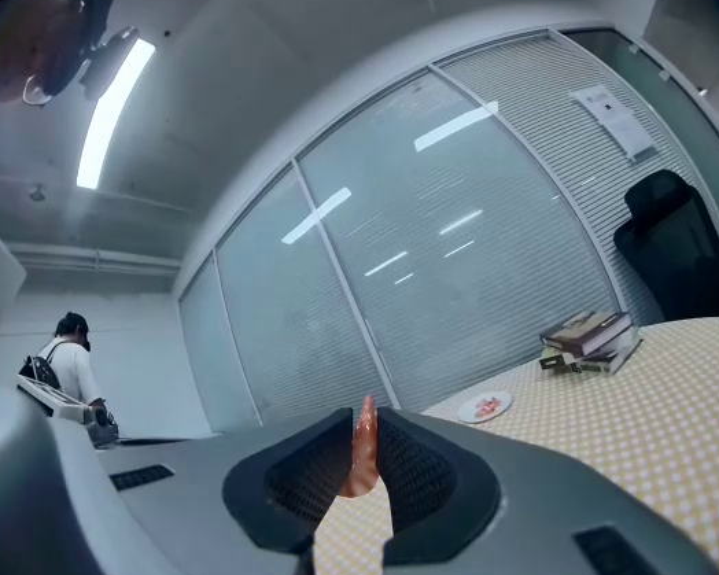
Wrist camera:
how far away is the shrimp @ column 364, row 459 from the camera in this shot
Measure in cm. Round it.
9 cm.
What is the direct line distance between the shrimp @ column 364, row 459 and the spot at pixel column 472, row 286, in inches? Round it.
34 in.
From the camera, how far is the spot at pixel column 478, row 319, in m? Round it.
0.77 m.
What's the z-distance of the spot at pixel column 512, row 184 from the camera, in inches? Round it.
29 in.
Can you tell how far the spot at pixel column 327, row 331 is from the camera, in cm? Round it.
108 cm.
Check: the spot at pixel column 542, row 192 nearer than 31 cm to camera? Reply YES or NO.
NO.
